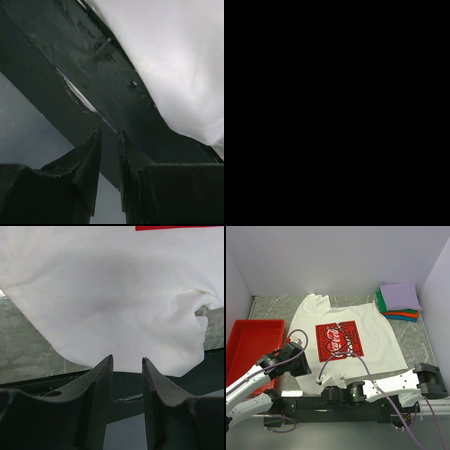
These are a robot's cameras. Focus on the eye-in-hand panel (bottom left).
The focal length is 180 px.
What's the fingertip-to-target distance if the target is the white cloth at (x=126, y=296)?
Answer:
It's 115 millimetres.
